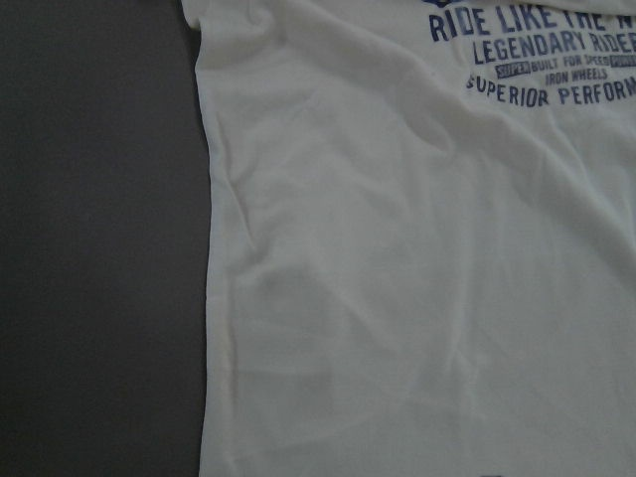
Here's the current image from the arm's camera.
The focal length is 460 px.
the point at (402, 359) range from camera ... 22 centimetres
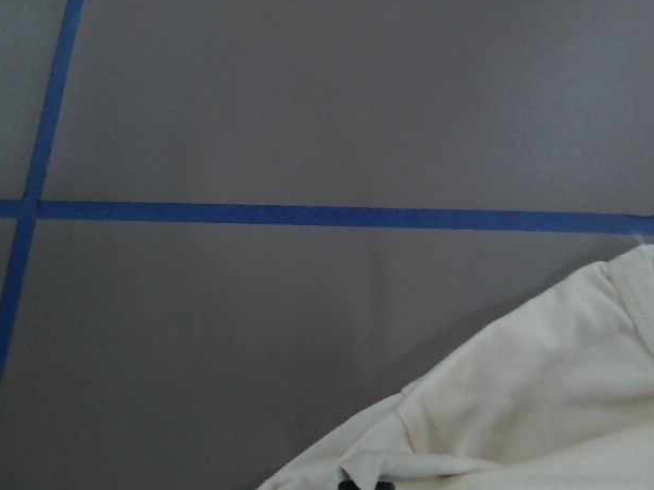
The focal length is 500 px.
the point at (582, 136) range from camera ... 25 centimetres
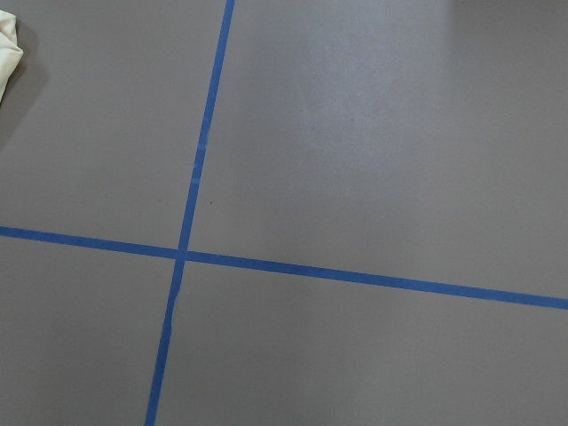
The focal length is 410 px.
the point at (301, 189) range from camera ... 42 centimetres
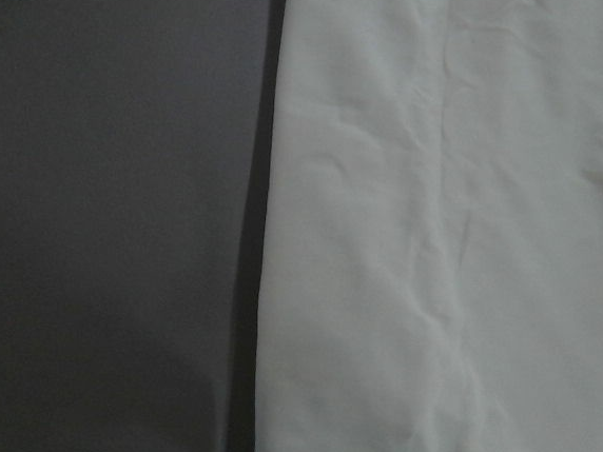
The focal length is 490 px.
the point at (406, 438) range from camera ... 15 centimetres
